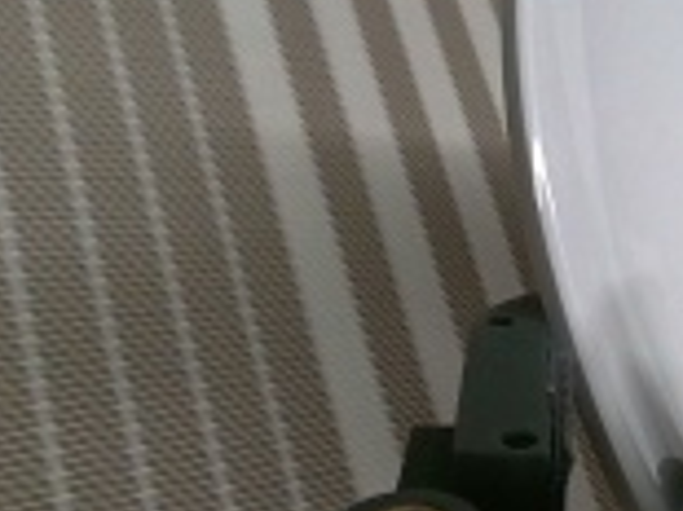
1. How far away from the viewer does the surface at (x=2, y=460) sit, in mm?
~159 mm
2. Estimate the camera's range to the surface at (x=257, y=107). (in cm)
~21.1 cm
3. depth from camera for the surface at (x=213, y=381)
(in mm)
~180 mm
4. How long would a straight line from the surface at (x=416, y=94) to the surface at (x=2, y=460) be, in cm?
~12.4 cm
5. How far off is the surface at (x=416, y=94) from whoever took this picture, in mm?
~234 mm
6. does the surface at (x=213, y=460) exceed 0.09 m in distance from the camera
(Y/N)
Y
